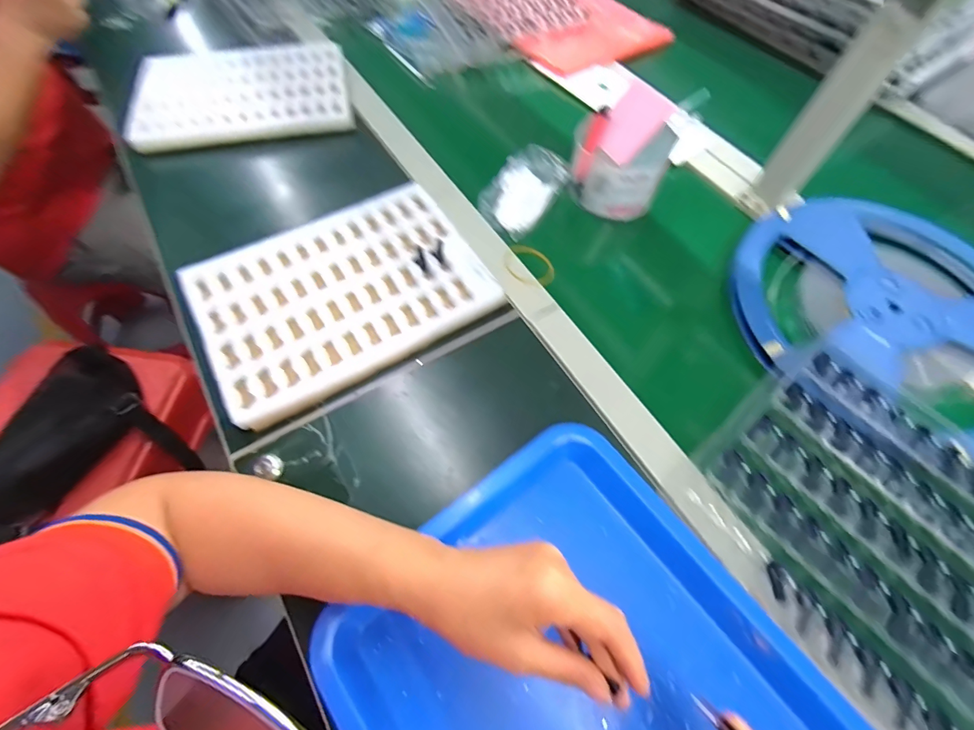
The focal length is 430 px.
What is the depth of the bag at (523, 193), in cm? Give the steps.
Edges: (553, 151), (493, 229)
True size ~ 12.1 cm
Apparent size = sqrt((553 - 493)**2 + (229 - 151)**2) = 98 px
Distance from the camera = focal length * true size / apparent size = 430 * 12.1 / 98 = 53.1 cm
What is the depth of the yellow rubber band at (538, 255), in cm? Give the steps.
Edges: (506, 263), (554, 277)
True size ~ 5.7 cm
Apparent size = sqrt((554 - 506)**2 + (277 - 263)**2) = 50 px
Distance from the camera = focal length * true size / apparent size = 430 * 5.7 / 50 = 49.0 cm
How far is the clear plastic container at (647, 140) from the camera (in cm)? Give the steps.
Edges: (579, 204), (709, 95)
True size ~ 20.3 cm
Apparent size = sqrt((709 - 579)**2 + (204 - 95)**2) = 170 px
Distance from the camera = focal length * true size / apparent size = 430 * 20.3 / 170 = 51.3 cm
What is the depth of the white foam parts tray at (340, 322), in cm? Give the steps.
Edges: (205, 354), (476, 253)
True size ~ 30.0 cm
Apparent size = sqrt((476 - 205)**2 + (354 - 253)**2) = 289 px
Distance from the camera = focal length * true size / apparent size = 430 * 30.0 / 289 = 44.6 cm
